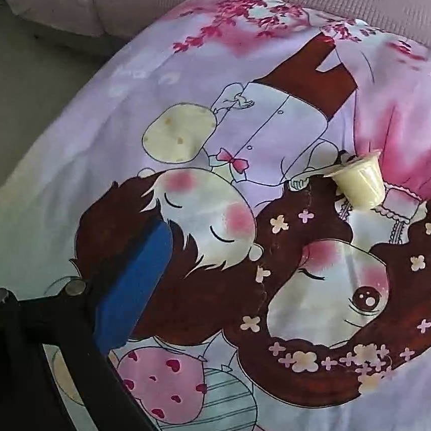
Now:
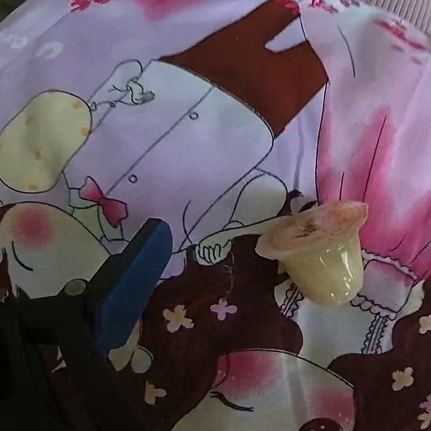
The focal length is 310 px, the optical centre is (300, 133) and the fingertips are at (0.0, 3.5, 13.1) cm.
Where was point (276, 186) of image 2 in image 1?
[331, 147]
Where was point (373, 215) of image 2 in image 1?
[390, 163]
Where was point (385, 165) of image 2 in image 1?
[396, 134]
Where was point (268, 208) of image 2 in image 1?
[328, 160]
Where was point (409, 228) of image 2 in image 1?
[414, 171]
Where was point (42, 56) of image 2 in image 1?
[164, 83]
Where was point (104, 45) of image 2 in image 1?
[210, 74]
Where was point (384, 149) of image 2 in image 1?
[395, 125]
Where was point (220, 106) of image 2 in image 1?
[295, 106]
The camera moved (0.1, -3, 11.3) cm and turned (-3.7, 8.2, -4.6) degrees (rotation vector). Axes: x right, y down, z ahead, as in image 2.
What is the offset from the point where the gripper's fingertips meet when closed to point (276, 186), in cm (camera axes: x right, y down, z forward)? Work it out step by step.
Match in image 1: (331, 147)
Lens distortion: small
Corrected for the turn = (331, 147) rotated by (3.7, -8.2, 4.6) degrees = (286, 128)
Disparity in y = 128 - 186 = -58 px
Pixels from centre = 128 - 133 = -5 px
Depth = (focal length * move down - pixels from centre * move ahead) / disparity = (310 * (-3) - (-5) * 11.3) / (-58) = (-930 - (-56.5)) / (-58) = -873.5 / (-58) = 15.1 cm
Right of the camera = (x - centre x) * depth / focal length = (276 - 300) * 15.1 / 310 = -1.2 cm
Down from the camera = (y - centre y) * depth / focal length = (186 - 133) * 15.1 / 310 = 2.6 cm
Offset = (right, down, depth) - fingertips = (-1.2, 2.6, 15.1) - (0.0, 3.5, 13.1) = (-1.2, -0.9, 2.0) cm
Between the fingers? no
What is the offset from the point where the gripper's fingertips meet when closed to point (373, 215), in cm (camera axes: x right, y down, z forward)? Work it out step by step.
Match in image 1: (390, 163)
Lens distortion: small
Corrected for the turn = (390, 163) rotated by (3.7, -8.2, 4.6) degrees = (341, 147)
Disparity in y = 147 - 215 = -68 px
Pixels from centre = 147 - 133 = 14 px
Depth = (focal length * move down - pixels from centre * move ahead) / disparity = (310 * (-3) - 14 * 11.3) / (-68) = (-930 - 158.2) / (-68) = -1088.2 / (-68) = 16.0 cm
Right of the camera ≈ 4.0 cm
Down from the camera ≈ 4.4 cm
Offset = (right, down, depth) - fingertips = (4.0, 4.4, 16.0) - (0.0, 3.5, 13.1) = (4.0, 0.9, 2.9) cm
Between the fingers? no
